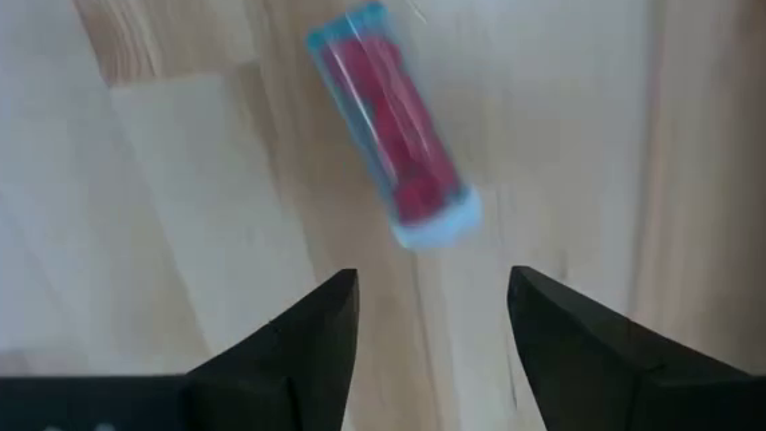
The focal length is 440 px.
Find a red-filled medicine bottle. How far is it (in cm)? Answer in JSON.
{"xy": [391, 122], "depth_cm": 12.4}
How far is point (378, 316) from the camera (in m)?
0.158
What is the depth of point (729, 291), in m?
0.162
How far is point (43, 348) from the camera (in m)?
0.154
